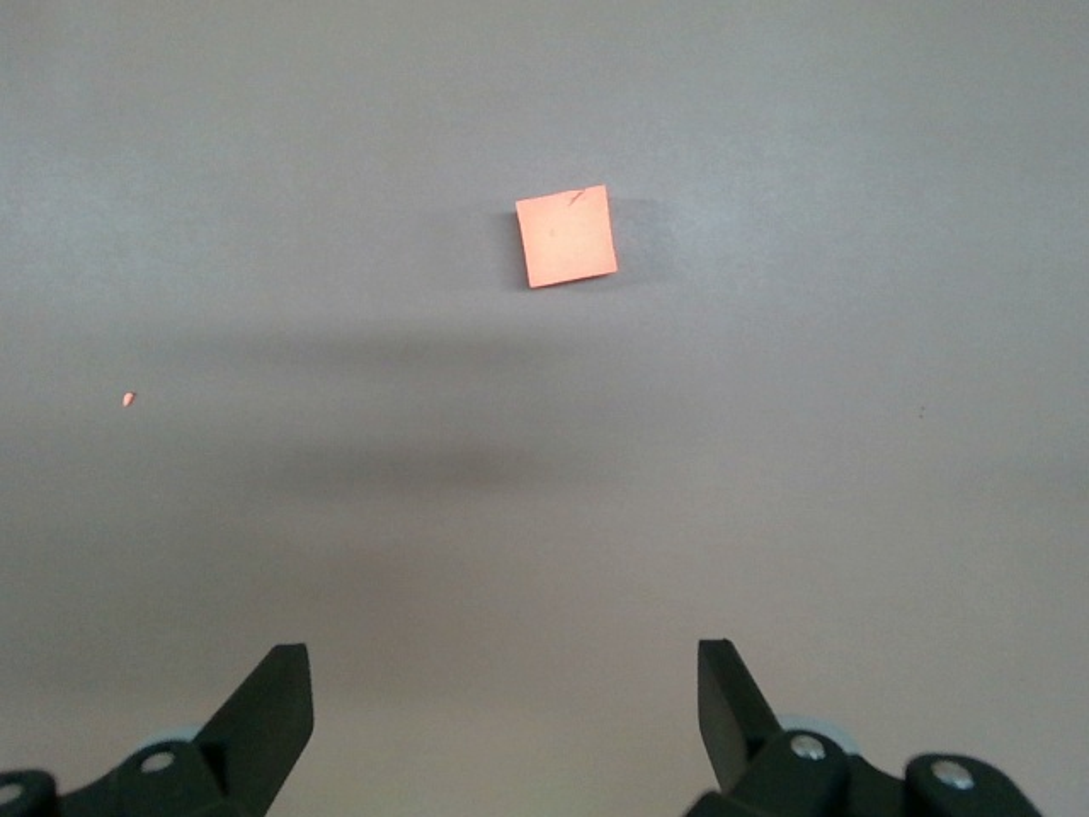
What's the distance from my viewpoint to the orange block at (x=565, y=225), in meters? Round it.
0.46 m.
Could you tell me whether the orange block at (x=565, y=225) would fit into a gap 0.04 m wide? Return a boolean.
False
